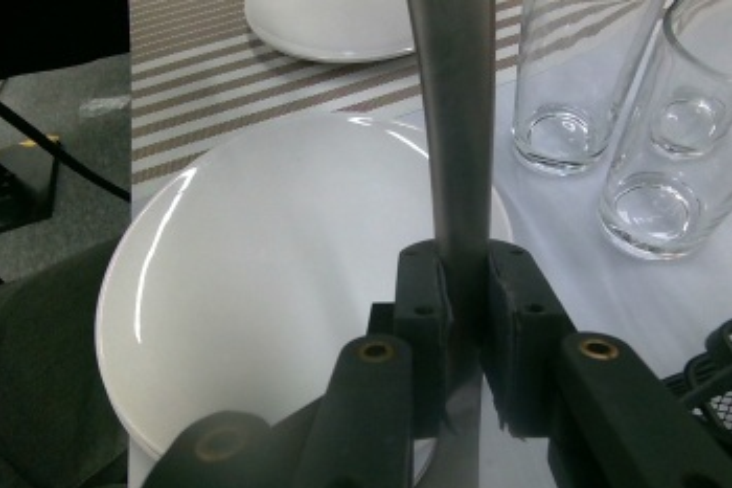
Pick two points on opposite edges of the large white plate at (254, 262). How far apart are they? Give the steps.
Real span ≈ 19.7 cm
Edges: (131, 435), (371, 118)
Span in the image = √((371 - 131)² + (435 - 118)²) = 398 px
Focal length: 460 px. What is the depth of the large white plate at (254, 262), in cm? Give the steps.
Depth = focal length · real span / span in the image = 460 · 19.7 / 398 = 22.8 cm
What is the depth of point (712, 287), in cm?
22.2
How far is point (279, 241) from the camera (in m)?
0.247
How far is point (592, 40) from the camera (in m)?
0.194
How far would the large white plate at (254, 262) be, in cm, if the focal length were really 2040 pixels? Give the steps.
Depth = focal length · real span / span in the image = 2040 · 19.7 / 398 = 101.0 cm
